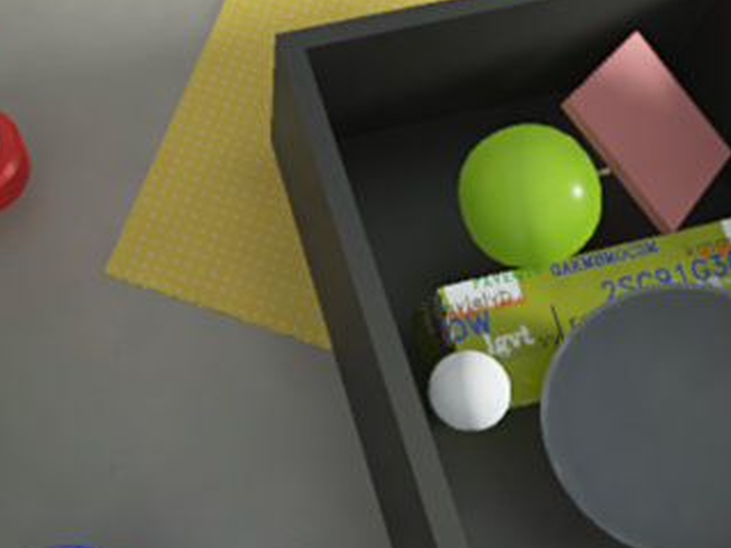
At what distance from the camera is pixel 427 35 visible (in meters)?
0.572

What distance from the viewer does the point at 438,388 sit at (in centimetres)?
49.4

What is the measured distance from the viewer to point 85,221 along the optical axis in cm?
62.0

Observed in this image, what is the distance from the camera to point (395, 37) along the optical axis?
56.3cm

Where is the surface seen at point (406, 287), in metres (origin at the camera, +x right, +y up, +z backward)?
(0.025, -0.008, -0.623)

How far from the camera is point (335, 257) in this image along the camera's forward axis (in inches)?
20.68

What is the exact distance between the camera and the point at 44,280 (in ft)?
1.975

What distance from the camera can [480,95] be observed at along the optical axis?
0.660 metres

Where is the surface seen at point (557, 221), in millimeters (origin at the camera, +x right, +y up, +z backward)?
(98, 28, -513)

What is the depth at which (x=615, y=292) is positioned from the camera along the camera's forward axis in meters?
0.550

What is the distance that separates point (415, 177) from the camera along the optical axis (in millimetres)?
654
